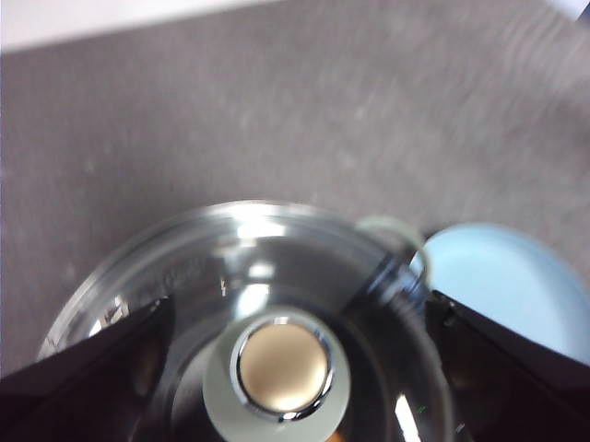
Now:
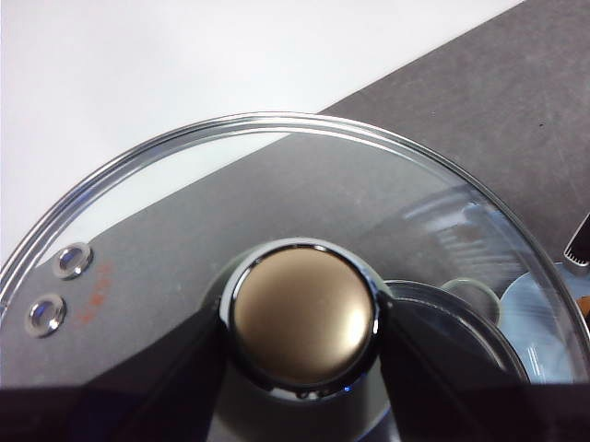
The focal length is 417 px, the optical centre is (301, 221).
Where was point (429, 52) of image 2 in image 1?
out of view
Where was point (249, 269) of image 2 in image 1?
moved
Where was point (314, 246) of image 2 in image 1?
moved
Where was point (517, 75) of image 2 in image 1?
[444, 16]
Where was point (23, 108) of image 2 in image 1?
out of view
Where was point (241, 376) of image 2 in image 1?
moved
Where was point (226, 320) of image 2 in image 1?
on the gripper
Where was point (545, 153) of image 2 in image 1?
[465, 103]
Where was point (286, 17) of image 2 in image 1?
out of view
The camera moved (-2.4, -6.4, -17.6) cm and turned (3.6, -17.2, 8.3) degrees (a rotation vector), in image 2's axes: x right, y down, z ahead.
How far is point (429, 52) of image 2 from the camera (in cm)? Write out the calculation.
Same point in image 1: out of view, so can't triangulate
Estimated depth: about 88.1 cm
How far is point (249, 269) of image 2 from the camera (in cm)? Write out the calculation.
Same point in image 1: it moved, so can't triangulate
Estimated depth: about 11.2 cm
